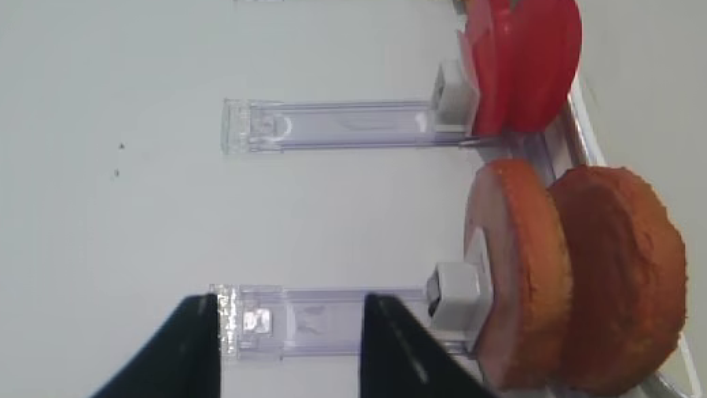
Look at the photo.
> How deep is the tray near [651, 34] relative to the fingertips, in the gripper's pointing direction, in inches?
12.9
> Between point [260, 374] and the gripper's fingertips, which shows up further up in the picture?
the gripper's fingertips
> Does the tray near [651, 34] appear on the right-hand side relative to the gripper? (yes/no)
yes
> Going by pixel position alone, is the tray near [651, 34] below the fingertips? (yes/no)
no
